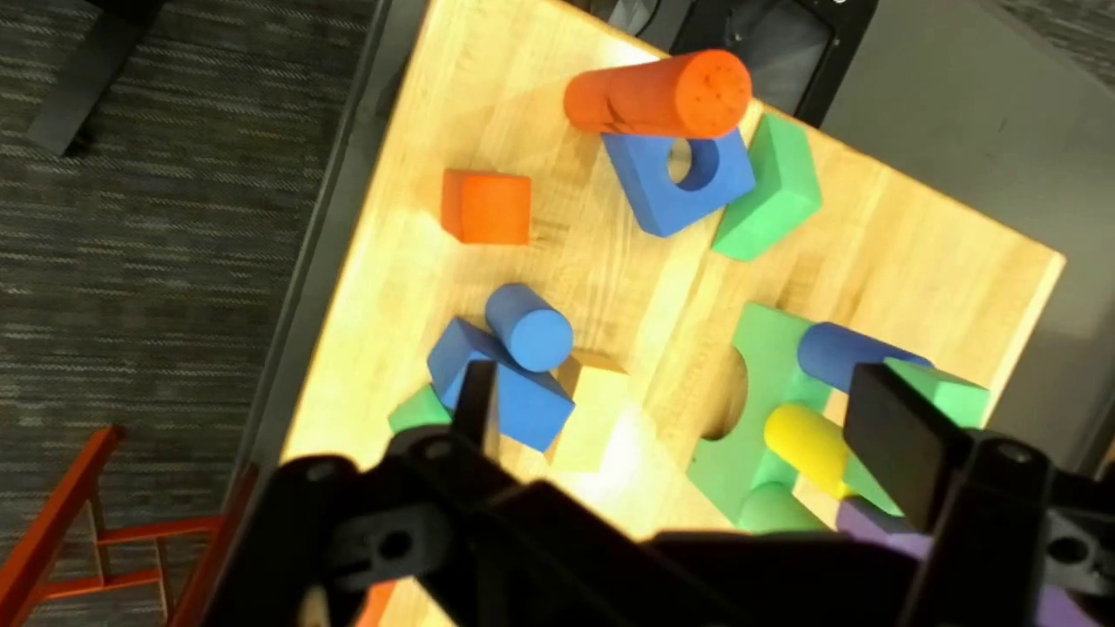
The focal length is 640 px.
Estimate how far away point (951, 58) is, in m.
1.318
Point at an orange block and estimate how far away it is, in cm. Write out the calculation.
Pixel: (485, 197)
Endpoints: (484, 243), (488, 173)
Size in the image = √((488 − 484)² + (243 − 173)²) = 70 px
Actual size ≈ 3.7 cm
Depth = focal length × actual size ÷ size in the image = 640 × 3.7 ÷ 70 = 33.8 cm
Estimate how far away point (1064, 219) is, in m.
1.608
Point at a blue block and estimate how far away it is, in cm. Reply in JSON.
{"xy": [672, 203], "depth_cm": 41.5}
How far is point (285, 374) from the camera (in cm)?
144.3
